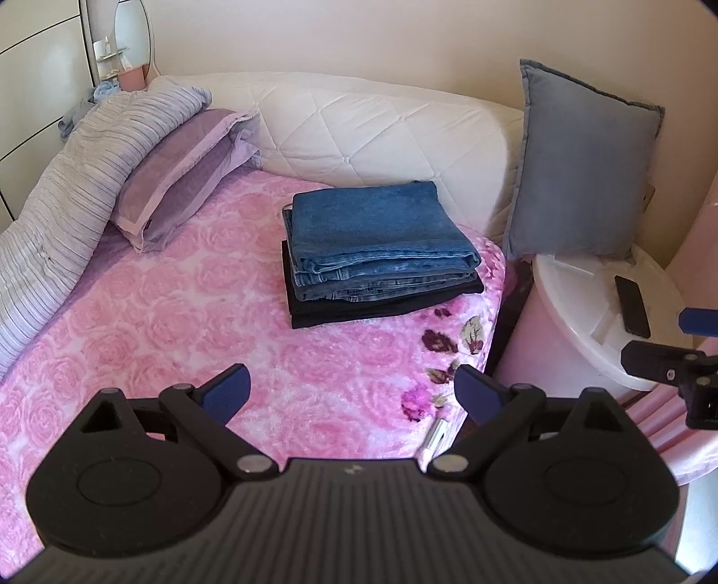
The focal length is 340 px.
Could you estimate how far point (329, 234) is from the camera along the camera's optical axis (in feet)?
1.875

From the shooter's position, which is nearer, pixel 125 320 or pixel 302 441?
pixel 302 441

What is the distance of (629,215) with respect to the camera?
1.884 ft

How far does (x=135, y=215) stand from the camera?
67.3 cm

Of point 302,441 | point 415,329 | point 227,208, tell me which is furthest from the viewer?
point 227,208

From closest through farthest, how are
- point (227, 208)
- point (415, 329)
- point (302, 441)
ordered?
1. point (302, 441)
2. point (415, 329)
3. point (227, 208)

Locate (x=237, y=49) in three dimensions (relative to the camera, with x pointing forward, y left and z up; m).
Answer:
(0.830, 0.383, 0.814)

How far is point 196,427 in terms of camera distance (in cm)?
7.4

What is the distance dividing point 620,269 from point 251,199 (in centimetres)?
98.4

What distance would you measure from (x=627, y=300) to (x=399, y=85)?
0.764 meters

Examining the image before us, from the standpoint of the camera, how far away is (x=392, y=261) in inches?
21.83

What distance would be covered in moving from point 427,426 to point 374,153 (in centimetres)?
58.9

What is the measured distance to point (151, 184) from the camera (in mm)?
684

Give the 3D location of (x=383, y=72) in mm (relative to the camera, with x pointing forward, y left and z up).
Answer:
(765, -81, 612)

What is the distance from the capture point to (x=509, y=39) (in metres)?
0.567

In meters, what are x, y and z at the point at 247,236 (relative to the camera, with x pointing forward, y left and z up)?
(0.746, 0.247, 0.141)

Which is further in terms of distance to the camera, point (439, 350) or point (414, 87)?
point (414, 87)

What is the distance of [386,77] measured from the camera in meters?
0.774

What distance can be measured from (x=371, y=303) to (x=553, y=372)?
1.488ft

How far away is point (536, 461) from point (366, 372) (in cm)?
48.4

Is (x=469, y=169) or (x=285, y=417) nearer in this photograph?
(x=285, y=417)

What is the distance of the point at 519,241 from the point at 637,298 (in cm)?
34.2

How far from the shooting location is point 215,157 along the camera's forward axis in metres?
0.787
